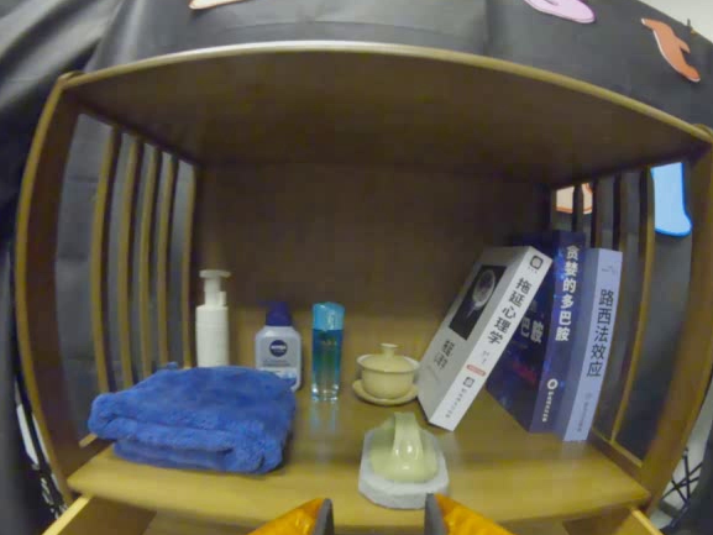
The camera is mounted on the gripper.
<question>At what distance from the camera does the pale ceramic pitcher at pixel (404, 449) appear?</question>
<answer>28.1 centimeters</answer>
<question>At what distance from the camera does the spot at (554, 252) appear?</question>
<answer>41.8 centimeters</answer>
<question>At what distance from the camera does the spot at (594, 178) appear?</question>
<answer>44.5 centimeters</answer>
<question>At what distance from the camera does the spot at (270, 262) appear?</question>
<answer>58.5 centimeters</answer>
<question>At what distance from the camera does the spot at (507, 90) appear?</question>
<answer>28.3 centimeters</answer>
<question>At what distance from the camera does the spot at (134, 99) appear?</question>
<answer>30.3 centimeters</answer>
